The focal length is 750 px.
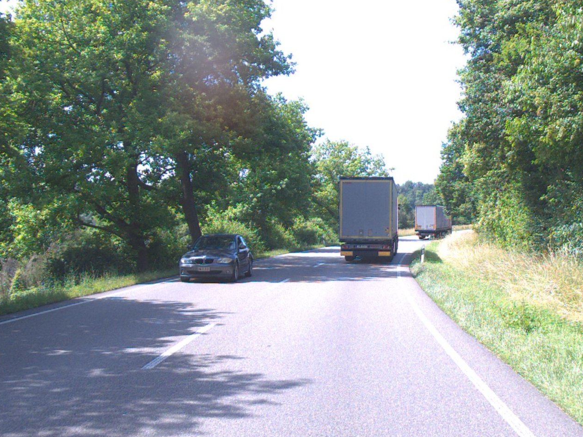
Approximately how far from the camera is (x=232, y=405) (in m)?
6.63

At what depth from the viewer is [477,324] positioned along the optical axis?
1169 centimetres

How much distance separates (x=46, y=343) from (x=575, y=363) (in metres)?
6.97

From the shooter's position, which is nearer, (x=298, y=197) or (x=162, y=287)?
(x=162, y=287)

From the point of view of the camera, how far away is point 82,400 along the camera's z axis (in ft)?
22.9

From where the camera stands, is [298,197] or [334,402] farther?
[298,197]

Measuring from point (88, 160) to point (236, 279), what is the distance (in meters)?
8.46

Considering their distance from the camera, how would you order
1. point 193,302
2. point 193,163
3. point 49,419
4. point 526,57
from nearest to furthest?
point 49,419, point 193,302, point 526,57, point 193,163

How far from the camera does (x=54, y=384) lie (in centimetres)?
774

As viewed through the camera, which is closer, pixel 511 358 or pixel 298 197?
pixel 511 358

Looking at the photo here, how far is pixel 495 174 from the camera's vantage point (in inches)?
1536

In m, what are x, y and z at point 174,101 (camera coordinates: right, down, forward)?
(-4.03, -3.86, 26.40)

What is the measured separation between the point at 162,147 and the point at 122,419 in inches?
740

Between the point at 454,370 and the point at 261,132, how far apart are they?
19.6 meters

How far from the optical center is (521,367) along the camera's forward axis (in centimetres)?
831

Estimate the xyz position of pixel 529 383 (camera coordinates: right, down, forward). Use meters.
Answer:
(2.48, 1.65, 7.61)

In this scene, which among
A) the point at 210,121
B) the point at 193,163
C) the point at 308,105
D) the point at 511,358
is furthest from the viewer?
the point at 308,105

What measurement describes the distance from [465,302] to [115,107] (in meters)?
18.4

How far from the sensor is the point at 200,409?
21.5ft

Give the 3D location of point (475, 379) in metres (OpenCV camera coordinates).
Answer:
(1.96, 1.64, 7.80)

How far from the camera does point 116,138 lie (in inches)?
1004

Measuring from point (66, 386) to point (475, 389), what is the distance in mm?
4063

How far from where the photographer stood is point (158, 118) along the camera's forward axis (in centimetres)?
2633
